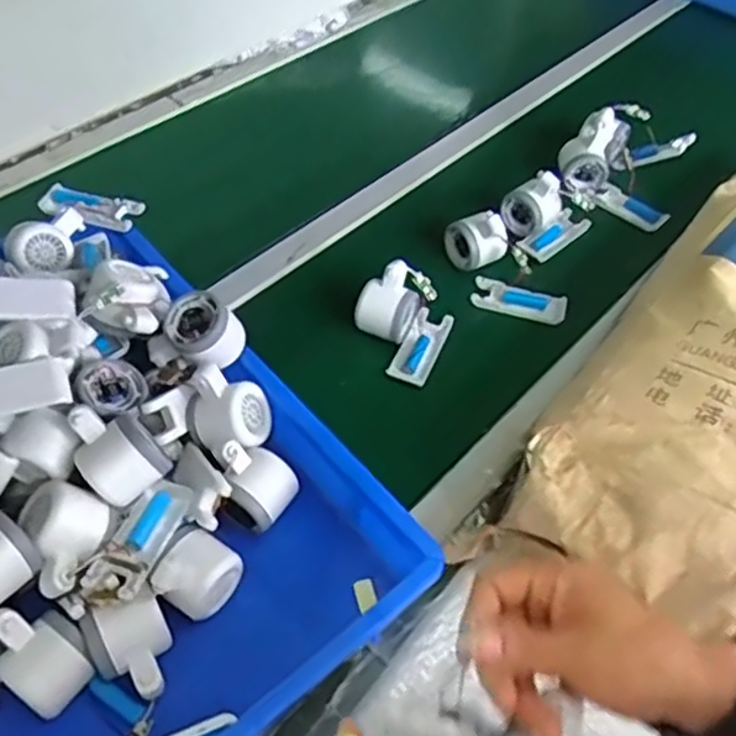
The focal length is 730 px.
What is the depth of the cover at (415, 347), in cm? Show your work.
Edges: (447, 314), (411, 385)
Real size ≈ 8.5 cm
Apparent size = √((447 - 411)² + (385 - 314)²) = 80 px
Distance = focal length · real size / apparent size = 730 · 8.5 / 80 = 77.6 cm
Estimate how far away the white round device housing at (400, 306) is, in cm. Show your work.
Edges: (418, 271), (368, 334)
Real size ≈ 8.7 cm
Apparent size = √((418 - 368)² + (334 - 271)²) = 80 px
Distance = focal length · real size / apparent size = 730 · 8.7 / 80 = 79.4 cm
